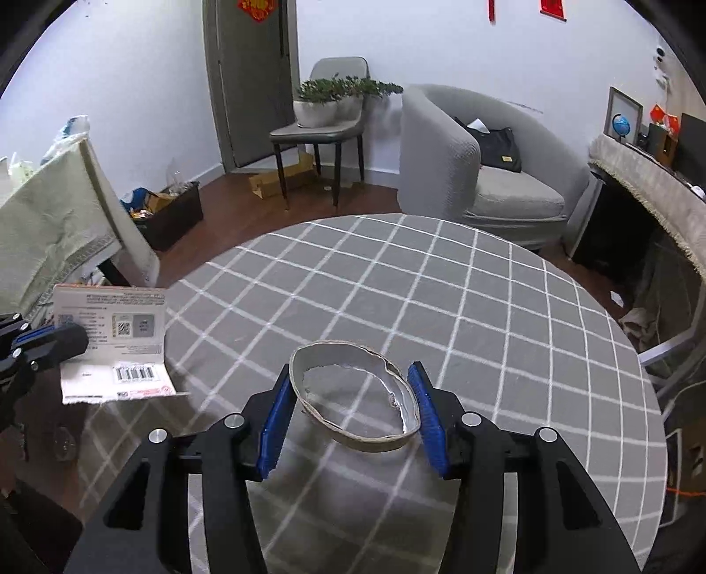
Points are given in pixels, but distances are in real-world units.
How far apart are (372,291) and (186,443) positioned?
0.169 meters

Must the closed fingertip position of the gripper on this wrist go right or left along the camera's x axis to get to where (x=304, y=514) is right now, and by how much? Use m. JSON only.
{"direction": "left", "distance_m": 0.025}

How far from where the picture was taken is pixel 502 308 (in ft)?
0.640

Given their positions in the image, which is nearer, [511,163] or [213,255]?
[511,163]

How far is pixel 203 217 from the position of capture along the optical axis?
1443 mm

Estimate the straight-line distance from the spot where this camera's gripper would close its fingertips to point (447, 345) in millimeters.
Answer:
78

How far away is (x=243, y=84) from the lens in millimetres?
1631

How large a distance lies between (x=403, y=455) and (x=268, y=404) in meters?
0.083

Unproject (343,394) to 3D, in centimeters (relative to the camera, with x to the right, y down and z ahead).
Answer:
(-0.5, 5.7, 15.2)

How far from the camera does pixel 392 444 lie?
9.5 cm

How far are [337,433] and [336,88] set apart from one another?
134.4 centimetres

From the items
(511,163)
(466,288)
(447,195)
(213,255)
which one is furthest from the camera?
(213,255)

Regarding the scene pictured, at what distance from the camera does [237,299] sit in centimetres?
20.8

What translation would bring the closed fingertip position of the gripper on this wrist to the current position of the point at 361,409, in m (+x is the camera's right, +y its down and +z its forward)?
(0.004, 0.027, 0.017)

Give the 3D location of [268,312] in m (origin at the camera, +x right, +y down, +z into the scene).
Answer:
(-0.064, 0.011, 0.198)

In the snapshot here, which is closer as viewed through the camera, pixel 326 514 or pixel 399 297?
pixel 326 514

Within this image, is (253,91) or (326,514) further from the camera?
(253,91)

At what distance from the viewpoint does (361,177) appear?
152.2cm

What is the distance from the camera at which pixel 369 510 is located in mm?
104

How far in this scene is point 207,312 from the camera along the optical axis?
0.199 meters

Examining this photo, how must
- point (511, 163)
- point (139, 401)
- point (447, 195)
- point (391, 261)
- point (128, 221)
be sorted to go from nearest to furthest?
point (139, 401)
point (391, 261)
point (128, 221)
point (447, 195)
point (511, 163)

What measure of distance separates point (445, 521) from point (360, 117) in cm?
150.1

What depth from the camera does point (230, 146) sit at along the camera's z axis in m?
1.919

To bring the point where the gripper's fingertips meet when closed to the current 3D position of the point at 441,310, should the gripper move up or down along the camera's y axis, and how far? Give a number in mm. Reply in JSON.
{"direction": "up", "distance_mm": 27}

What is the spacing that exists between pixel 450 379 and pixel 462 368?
0.039ft

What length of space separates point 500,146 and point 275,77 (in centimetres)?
209.6

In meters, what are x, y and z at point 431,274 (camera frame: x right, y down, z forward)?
(0.067, -0.019, 0.223)
